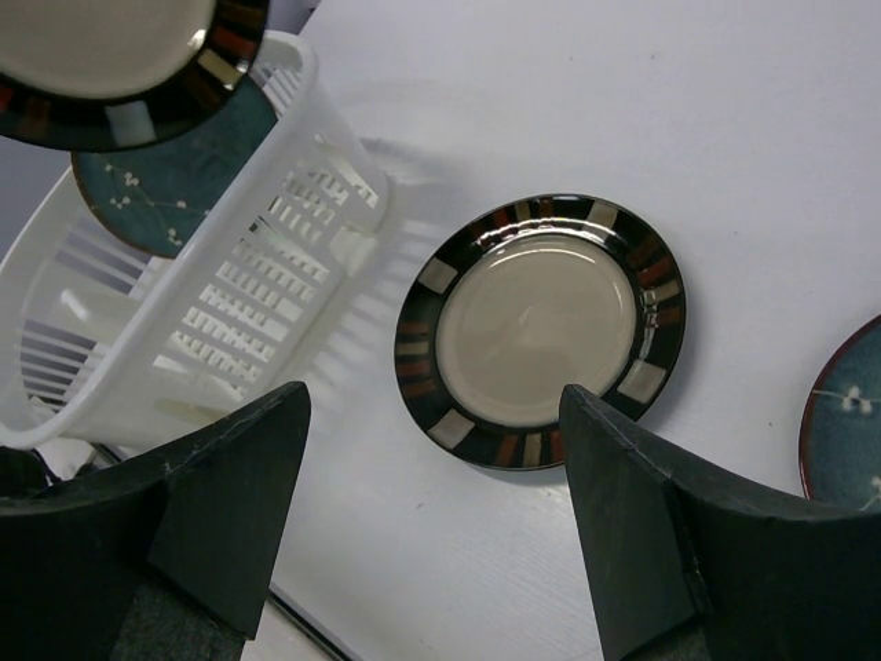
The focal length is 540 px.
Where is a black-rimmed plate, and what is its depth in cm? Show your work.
Location: (558, 289)
Edge pixels: (406, 406), (669, 253)
Size in pixels = sqrt((669 - 406)^2 + (406 - 253)^2) = 304 px
Actual size: about 21.9 cm
Distance from the camera = focal length * actual size / size in pixels = 540 * 21.9 / 304 = 38.9 cm
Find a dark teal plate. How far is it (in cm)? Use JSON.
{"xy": [154, 193], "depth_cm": 52.1}
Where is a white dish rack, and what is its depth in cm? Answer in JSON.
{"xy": [130, 347], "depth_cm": 38.5}
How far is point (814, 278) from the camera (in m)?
0.344
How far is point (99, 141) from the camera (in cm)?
32.6
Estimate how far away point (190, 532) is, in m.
0.086
